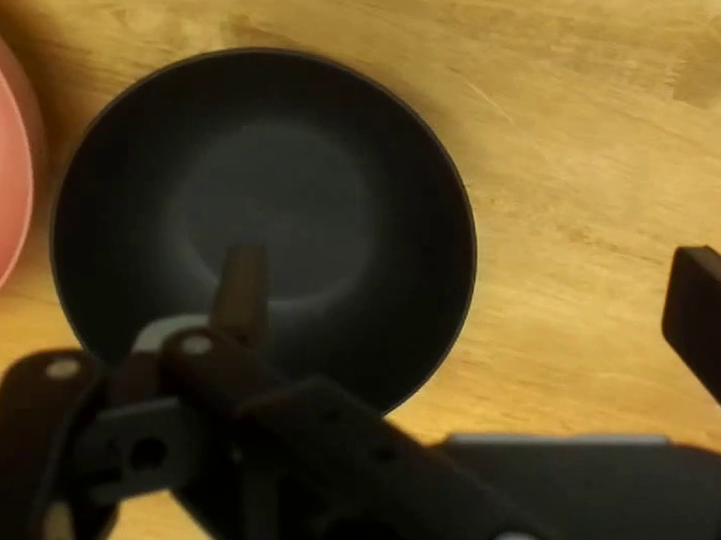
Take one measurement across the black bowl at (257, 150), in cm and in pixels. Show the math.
True size ~ 17.3 cm
Opposite edges: (62, 185), (475, 253)
Apparent size = sqrt((475 - 62)**2 + (253 - 185)**2) = 419 px
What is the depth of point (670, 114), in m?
0.344
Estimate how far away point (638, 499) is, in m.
0.086
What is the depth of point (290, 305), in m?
0.369
